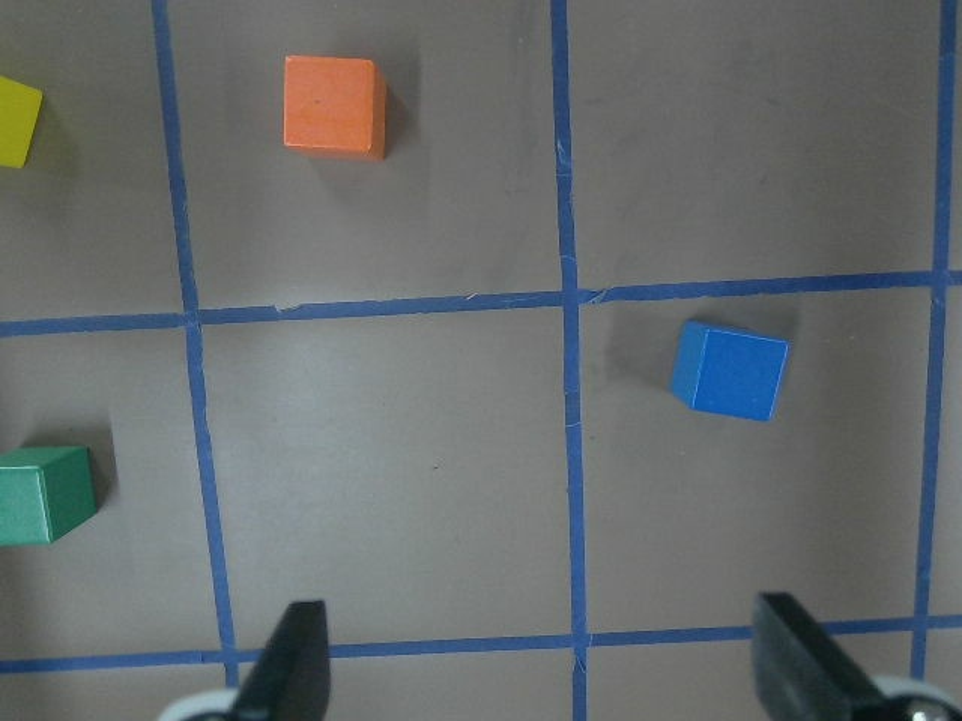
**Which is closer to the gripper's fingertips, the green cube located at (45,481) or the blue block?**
blue block

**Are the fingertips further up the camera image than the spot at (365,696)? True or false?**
true

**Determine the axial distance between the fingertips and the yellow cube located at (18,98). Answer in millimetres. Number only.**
265

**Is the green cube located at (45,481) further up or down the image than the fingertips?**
up

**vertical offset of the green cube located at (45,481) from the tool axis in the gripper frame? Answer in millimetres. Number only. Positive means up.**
-43

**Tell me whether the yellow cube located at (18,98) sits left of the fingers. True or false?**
true

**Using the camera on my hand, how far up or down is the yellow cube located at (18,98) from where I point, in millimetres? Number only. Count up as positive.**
182

